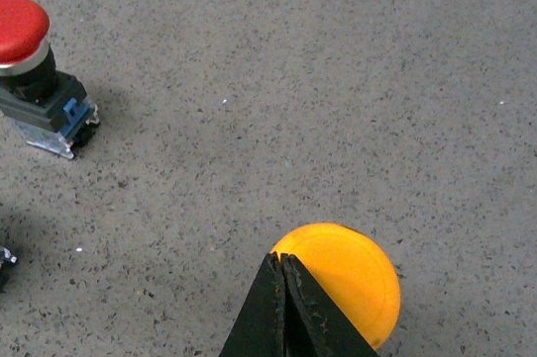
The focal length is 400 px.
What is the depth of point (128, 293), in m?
0.184
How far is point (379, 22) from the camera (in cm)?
29.1
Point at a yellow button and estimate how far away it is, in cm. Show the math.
Pixel: (353, 277)
Edges: (301, 227), (397, 318)
Apparent span = √((397 − 301)² + (318 − 227)²) = 132 px
Real span ≈ 3.5 cm
Distance from the camera = focal length × real span ÷ apparent span = 400 × 3.5 ÷ 132 = 10.6 cm
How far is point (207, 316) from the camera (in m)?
0.178
